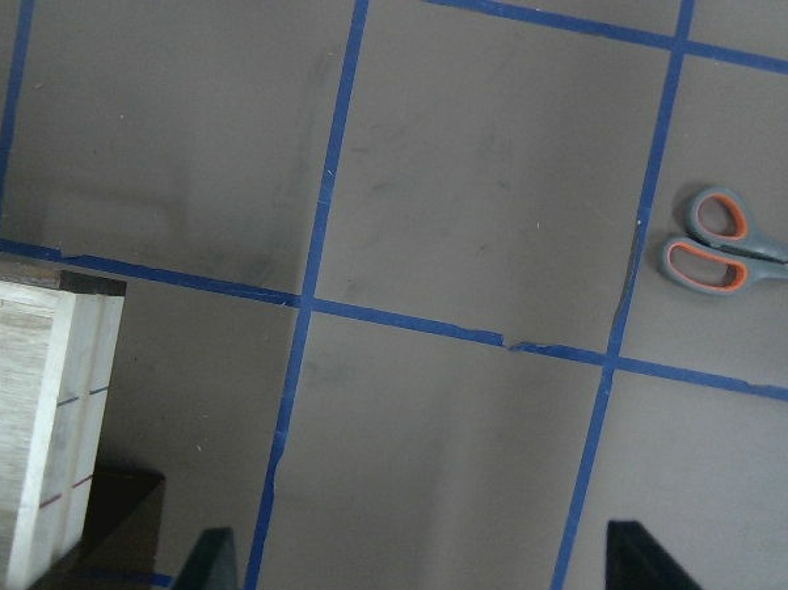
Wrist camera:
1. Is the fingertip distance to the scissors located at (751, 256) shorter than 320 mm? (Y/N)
N
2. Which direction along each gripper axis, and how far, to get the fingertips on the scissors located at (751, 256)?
right: 269 mm, up: 72 mm, forward: 304 mm
